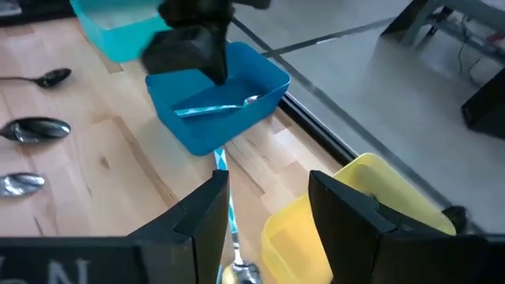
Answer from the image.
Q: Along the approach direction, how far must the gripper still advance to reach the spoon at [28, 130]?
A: 21.1 centimetres
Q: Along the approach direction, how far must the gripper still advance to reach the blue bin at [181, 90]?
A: 30.8 centimetres
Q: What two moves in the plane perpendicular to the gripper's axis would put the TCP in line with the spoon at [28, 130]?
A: Left 29.6 centimetres, then down 4.8 centimetres
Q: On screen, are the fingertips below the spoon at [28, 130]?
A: Yes
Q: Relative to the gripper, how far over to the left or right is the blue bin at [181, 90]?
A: Left 12.0 centimetres
